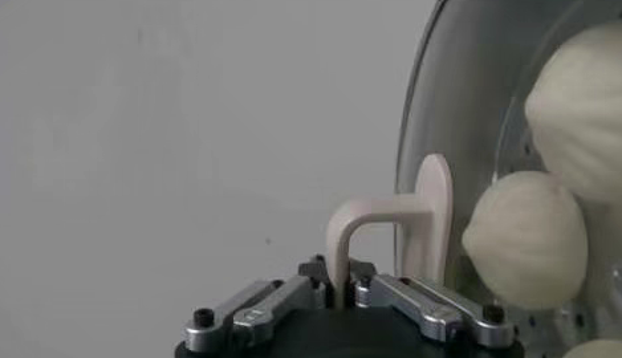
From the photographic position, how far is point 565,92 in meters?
0.171

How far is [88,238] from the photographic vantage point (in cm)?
50.2

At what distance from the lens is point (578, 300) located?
0.237 metres

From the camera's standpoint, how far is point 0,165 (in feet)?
1.634

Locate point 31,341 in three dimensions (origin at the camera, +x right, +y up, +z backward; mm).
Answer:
(-336, -195, -524)

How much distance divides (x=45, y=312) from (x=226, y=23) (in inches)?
15.69

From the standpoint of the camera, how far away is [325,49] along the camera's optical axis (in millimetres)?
469

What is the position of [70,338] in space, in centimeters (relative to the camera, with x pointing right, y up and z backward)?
(-28.5, -18.9, -51.9)

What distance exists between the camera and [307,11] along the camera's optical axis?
46.1 centimetres

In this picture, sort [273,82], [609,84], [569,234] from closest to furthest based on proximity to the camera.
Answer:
[609,84]
[569,234]
[273,82]

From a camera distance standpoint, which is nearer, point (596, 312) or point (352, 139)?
point (596, 312)

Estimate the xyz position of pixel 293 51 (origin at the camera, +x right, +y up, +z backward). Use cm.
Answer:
(-1.9, 13.8, -46.8)

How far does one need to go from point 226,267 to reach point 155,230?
3.53 inches

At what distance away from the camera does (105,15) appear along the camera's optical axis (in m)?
0.469

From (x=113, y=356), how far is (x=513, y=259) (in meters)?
0.472

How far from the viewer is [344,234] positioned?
0.727 ft

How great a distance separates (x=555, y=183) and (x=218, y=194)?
34.9 centimetres

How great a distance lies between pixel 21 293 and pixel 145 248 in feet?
0.547

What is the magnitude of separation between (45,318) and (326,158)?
0.385 metres

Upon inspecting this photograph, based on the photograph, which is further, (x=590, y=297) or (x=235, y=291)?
(x=235, y=291)

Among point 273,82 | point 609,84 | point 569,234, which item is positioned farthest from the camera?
point 273,82

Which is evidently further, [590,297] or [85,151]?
[85,151]

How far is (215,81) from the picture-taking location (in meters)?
0.471
